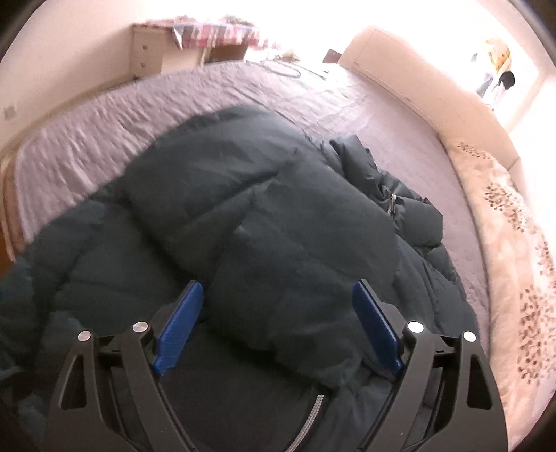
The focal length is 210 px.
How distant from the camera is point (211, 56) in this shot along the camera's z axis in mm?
1336

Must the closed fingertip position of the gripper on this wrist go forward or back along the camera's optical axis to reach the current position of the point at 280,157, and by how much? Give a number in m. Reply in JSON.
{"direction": "forward", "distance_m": 0.054}

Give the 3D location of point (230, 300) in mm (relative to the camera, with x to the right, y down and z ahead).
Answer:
(-26, 41, 115)

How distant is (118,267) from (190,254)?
0.180 ft

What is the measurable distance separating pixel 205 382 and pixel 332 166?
0.905ft

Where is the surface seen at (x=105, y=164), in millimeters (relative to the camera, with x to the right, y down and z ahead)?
(-206, -77, 190)

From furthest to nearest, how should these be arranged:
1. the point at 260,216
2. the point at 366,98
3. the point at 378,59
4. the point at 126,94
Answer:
the point at 378,59 > the point at 366,98 > the point at 126,94 > the point at 260,216

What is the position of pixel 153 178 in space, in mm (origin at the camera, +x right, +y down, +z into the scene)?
(-95, -38, 144)

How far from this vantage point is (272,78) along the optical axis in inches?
20.10

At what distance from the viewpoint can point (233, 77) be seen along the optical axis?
43.1 centimetres

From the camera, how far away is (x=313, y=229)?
0.436 ft

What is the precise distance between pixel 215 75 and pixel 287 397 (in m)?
0.599

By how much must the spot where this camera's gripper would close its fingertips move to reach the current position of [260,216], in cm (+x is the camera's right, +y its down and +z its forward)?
(-1.1, -4.4, 0.3)

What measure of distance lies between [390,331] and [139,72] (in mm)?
1802

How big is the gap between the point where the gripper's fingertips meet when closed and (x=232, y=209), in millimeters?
61

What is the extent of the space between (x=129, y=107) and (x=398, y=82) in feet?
6.015

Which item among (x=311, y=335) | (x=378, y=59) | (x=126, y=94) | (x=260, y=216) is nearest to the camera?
(x=311, y=335)

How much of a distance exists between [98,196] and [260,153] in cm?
15.4

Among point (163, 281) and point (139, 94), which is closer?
point (163, 281)

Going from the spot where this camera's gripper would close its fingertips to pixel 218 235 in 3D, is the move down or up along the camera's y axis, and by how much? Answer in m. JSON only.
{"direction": "up", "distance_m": 0.032}

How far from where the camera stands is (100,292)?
0.335ft

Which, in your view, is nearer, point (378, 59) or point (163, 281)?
point (163, 281)

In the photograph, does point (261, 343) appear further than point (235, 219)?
No

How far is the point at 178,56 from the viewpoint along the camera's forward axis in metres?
0.941

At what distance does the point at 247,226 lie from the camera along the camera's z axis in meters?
0.127

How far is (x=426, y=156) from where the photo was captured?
0.679 metres

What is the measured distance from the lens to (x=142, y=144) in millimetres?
227
